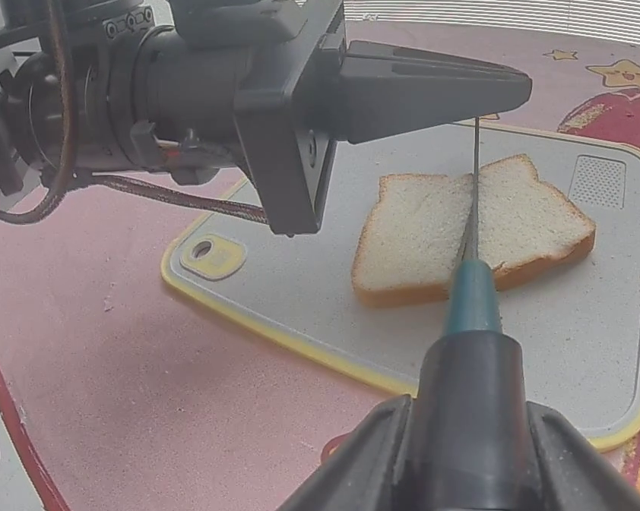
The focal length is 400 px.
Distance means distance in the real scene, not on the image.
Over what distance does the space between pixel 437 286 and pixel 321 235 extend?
79 mm

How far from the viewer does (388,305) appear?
167mm

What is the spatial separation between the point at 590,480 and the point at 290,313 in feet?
0.475

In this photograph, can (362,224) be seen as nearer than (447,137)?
Yes

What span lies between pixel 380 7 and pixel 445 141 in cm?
95.1

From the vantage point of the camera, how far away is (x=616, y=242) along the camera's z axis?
0.152 meters

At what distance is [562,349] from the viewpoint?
0.131m

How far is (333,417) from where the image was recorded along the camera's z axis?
0.494 feet

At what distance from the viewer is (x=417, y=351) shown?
15.2cm

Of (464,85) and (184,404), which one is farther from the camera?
(184,404)

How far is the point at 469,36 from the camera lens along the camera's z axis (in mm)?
411

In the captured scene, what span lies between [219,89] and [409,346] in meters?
0.117

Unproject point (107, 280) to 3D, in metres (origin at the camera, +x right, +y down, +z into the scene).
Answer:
(-0.134, 0.018, 0.254)

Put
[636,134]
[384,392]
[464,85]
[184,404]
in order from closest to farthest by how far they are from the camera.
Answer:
[464,85] < [384,392] < [184,404] < [636,134]

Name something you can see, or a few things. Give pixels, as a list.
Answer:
- knife (467, 319)

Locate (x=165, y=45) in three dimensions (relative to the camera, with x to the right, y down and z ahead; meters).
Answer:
(-0.062, -0.074, 0.140)

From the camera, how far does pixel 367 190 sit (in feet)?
0.772

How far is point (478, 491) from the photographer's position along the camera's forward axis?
6.3cm
